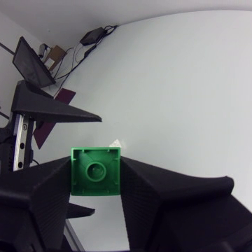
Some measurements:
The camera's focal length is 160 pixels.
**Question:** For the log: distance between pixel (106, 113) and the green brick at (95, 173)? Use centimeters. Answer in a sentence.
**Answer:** Measured point to point, pixel (106, 113) and the green brick at (95, 173) are 42.7 centimeters apart.

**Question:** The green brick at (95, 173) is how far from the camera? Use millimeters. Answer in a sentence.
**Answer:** The distance from the camera to the green brick at (95, 173) is 100 millimeters.

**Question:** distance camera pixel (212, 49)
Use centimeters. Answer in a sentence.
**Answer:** The camera sees pixel (212, 49) at a depth of 36.5 centimeters.

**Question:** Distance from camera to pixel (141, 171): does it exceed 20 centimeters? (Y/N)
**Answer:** N

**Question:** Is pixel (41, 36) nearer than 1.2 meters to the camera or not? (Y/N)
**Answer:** N

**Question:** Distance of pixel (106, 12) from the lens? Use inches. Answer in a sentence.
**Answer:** The distance from the camera to pixel (106, 12) is 31.9 inches.

